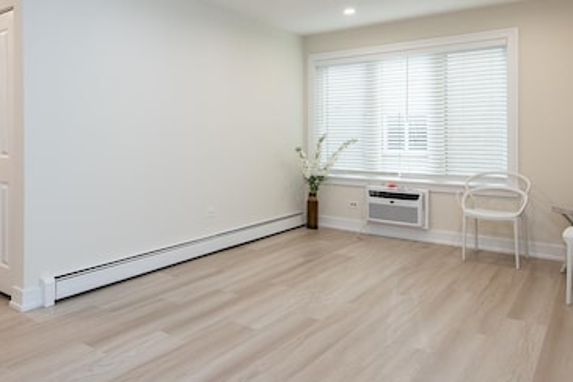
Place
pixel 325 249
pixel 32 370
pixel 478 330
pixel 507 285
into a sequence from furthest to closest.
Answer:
pixel 325 249
pixel 507 285
pixel 478 330
pixel 32 370

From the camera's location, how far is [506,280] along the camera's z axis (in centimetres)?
462

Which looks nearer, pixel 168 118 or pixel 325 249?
pixel 168 118

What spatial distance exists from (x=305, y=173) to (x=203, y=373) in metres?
4.31

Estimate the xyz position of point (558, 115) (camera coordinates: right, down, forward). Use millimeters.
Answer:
(2699, -797, 5326)

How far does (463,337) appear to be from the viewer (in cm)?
334

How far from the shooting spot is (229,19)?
526 cm

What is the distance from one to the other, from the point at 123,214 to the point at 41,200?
32.3 inches

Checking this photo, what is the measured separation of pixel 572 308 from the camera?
3959 millimetres

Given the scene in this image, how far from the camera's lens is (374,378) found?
273cm

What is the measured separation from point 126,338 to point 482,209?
418cm

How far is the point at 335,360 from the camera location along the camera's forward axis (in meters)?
2.90

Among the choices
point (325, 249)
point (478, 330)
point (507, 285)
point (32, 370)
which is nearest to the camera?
point (32, 370)

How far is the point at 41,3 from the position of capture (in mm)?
3233

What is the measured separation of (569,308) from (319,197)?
11.0 ft

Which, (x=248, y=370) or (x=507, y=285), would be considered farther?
(x=507, y=285)

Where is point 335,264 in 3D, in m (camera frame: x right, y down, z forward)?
(0.44, 0.69, 4.91)

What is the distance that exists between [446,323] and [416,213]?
2.55 meters

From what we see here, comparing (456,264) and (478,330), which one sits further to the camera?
(456,264)

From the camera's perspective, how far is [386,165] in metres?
6.38

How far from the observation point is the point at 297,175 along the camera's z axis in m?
6.73

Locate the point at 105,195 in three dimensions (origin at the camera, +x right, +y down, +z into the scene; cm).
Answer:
(-152, 4, 390)

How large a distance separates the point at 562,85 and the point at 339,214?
9.37 ft
